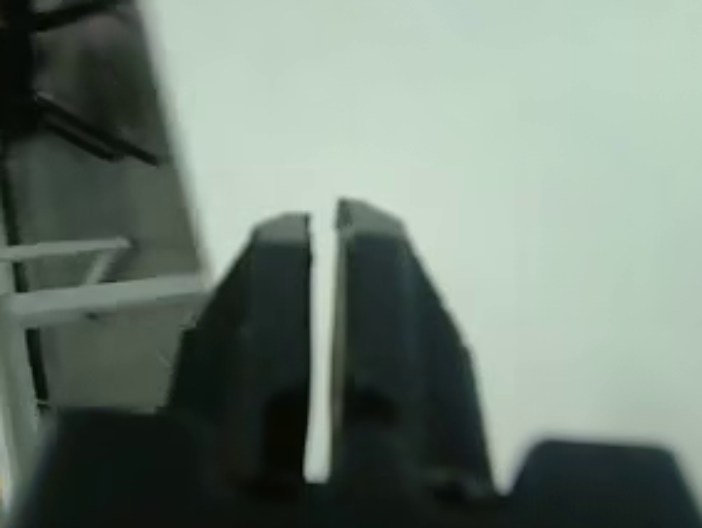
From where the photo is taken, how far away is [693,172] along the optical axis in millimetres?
198

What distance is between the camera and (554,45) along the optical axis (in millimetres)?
229

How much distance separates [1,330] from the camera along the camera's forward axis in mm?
1269

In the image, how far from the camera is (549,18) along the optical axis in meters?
0.230

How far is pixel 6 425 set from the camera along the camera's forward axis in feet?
3.995

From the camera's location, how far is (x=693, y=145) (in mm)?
197

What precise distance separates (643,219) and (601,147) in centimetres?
2.5

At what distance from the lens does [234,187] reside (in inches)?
16.29

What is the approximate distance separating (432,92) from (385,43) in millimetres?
34

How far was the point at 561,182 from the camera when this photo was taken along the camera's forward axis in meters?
0.233

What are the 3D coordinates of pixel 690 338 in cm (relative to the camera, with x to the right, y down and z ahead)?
(9.3, 2.1, 20.4)

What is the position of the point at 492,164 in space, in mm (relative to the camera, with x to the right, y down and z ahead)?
(48, -34, 255)

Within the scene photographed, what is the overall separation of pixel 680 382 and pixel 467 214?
0.093m

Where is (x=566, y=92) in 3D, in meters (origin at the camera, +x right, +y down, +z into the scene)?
(0.065, -0.052, 0.228)

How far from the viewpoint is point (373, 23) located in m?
0.299
